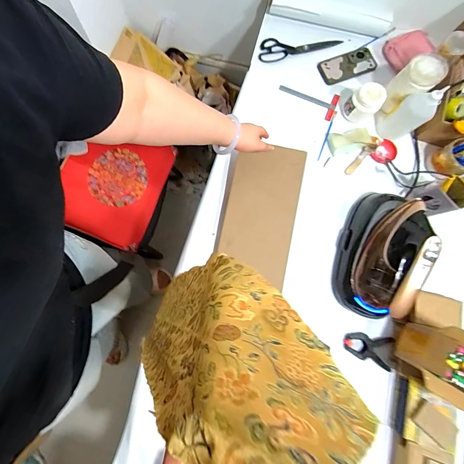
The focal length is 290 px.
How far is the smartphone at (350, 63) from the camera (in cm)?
85.3
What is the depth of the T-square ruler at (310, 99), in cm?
83.7
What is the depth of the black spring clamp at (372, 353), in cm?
67.5
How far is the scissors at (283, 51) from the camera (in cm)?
87.6
